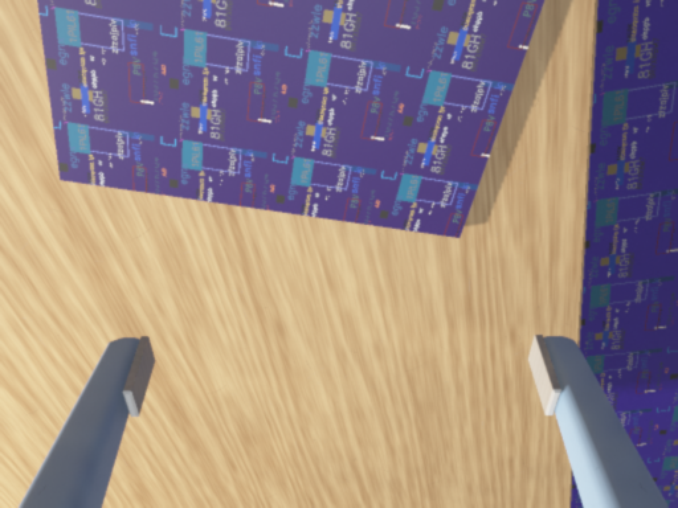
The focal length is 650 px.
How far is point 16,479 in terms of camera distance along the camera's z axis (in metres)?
0.582

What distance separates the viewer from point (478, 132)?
34.2 centimetres

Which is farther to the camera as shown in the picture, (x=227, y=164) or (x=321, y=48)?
(x=227, y=164)

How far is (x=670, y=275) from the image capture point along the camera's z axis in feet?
4.050

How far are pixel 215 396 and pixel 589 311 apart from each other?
99.6 cm

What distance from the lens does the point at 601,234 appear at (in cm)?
117.7

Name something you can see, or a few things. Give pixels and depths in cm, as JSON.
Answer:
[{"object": "book", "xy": [288, 101], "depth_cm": 33.3}]

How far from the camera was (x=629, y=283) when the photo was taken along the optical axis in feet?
4.098

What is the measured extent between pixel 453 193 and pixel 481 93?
0.202 ft

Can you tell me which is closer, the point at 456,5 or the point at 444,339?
the point at 456,5

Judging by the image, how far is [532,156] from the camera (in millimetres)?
364

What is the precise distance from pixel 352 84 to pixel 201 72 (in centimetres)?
7.6

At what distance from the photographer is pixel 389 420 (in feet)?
1.697

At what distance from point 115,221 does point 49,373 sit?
6.51 inches

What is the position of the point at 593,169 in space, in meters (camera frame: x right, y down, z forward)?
(0.431, -0.142, 1.091)

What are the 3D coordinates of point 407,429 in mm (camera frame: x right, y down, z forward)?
(55, 143, 524)

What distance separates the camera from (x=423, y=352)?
18.39 inches

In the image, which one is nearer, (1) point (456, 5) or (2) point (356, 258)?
(1) point (456, 5)
